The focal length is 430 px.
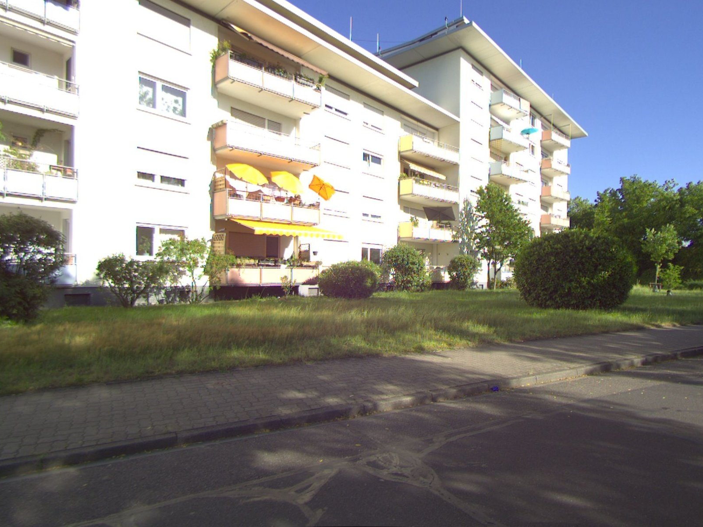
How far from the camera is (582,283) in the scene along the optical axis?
13.9 metres

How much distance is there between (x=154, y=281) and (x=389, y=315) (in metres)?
8.58

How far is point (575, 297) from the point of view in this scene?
14.1m

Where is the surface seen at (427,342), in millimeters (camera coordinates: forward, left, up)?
(8123, -1432, -1429)

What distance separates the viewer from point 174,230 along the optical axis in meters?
18.1

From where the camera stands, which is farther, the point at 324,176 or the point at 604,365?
the point at 324,176

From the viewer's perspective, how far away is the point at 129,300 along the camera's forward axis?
1398cm

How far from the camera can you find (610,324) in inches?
436

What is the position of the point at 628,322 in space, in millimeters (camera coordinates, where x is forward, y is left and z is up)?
(11462, -7406, -1523)

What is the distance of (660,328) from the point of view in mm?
10990

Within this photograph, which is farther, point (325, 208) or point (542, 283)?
point (325, 208)

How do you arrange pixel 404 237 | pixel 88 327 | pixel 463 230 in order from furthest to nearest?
pixel 463 230 → pixel 404 237 → pixel 88 327

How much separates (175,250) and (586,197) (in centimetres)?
7073

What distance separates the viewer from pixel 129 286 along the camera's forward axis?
44.2 feet

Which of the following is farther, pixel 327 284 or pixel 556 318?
pixel 327 284

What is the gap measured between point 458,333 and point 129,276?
10295mm

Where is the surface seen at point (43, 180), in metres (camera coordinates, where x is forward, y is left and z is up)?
(14.11, 9.92, 2.57)

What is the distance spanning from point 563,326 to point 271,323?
23.2 ft

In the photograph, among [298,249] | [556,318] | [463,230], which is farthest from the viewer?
[463,230]

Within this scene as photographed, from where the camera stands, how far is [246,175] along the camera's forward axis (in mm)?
17802

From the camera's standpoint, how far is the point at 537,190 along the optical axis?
4444 centimetres

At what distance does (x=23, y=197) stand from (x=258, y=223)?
7.62m

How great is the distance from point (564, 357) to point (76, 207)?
50.8 feet
